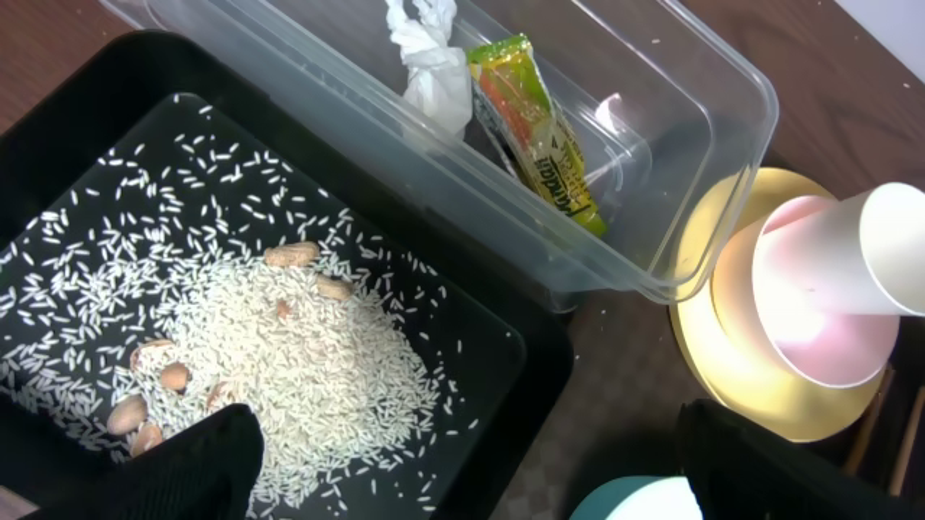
What distance lies between the yellow-green snack wrapper at (518, 113) and the tips of the gripper? In m, please. Reply in plain English.
roughly 0.222 m
Left or right: where is the yellow plate at (804, 410) relative to the jaws? Reply in plain English.
It's right for the yellow plate at (804, 410).
How do I reposition the tool tip sideways and up or down so it's aimed at the white tissue at (438, 93)? In m, please. Reply in plain English.
0.014 m to the left and 0.042 m up should do it.
Tell me how far into the scene the white tissue at (438, 93) sits, measured from the camera. In m, please. Reply in plain English.
Somewhere near 0.255 m.
